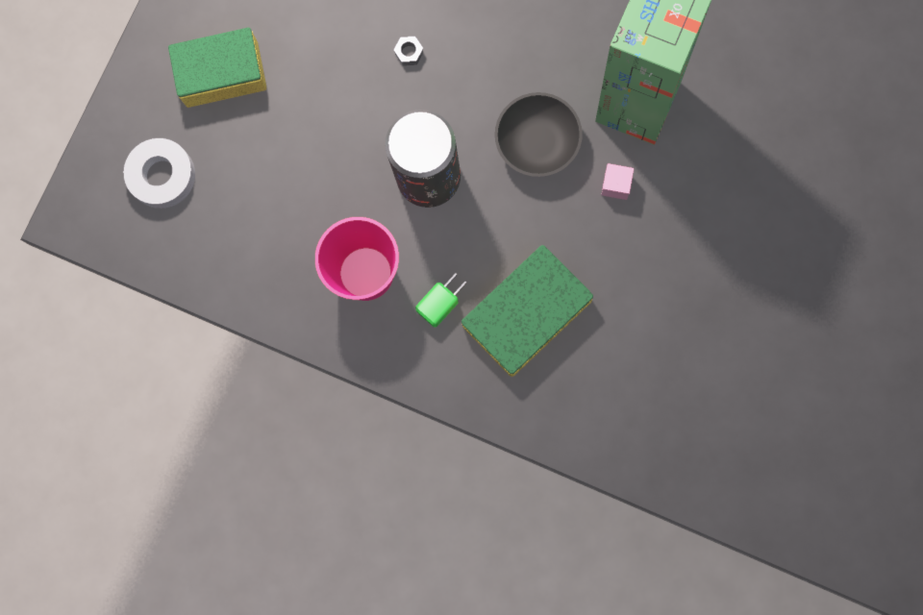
Operator: Would the spot at x=375, y=601 be farther from the viewpoint than the cup @ x=357, y=258?
(1) No
(2) Yes
Robot: 2
Operator: Compute the norm of the vector from the spot at x=3, y=513 to the block @ x=617, y=182.
(1) 1.28m
(2) 1.85m
Robot: 1
Operator: Which of the sponge @ x=217, y=67 or the spot at x=227, y=417 is the shorter distance from the camera?
(1) the spot at x=227, y=417
(2) the sponge @ x=217, y=67
Robot: 2
Operator: What is the Euclidean distance between the sponge @ x=217, y=67 and the cup @ x=357, y=258?
(1) 0.11m
(2) 0.16m
(3) 0.24m
Robot: 3
